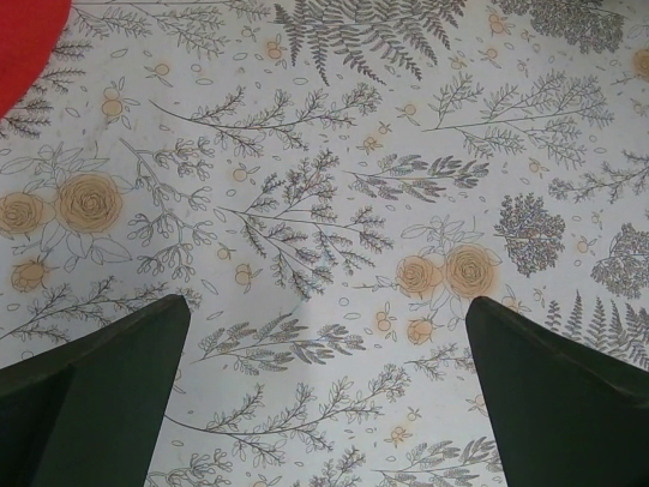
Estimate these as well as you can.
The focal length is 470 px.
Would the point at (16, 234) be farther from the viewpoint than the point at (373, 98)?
No.
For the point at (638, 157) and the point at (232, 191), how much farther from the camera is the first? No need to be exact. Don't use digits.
Six centimetres.
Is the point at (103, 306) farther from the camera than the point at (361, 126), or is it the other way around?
The point at (361, 126).
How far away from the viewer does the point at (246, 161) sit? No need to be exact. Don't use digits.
Thirty-two centimetres.
